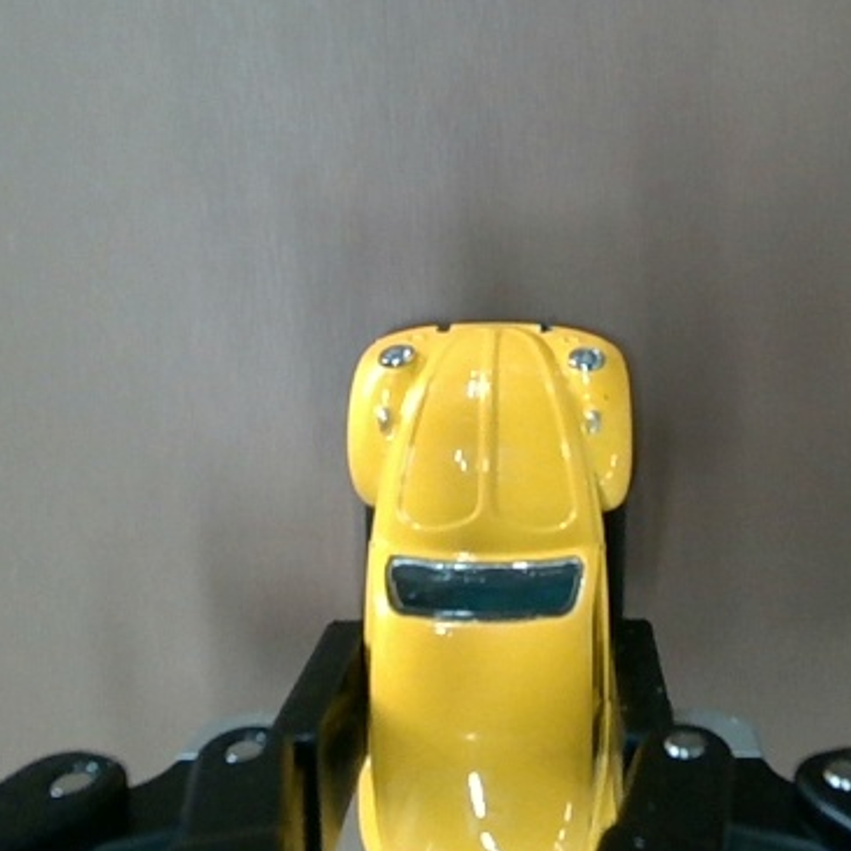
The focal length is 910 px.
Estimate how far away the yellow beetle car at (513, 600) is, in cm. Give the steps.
Real span ≈ 3.7 cm
Opposite edges: (367, 600), (609, 600)
Span in pixels = 609 - 367 = 242 px
Distance from the camera = focal length * real span / span in pixels = 910 * 3.7 / 242 = 13.9 cm
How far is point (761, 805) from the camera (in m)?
0.111
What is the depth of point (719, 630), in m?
0.170
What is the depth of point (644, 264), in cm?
16.3
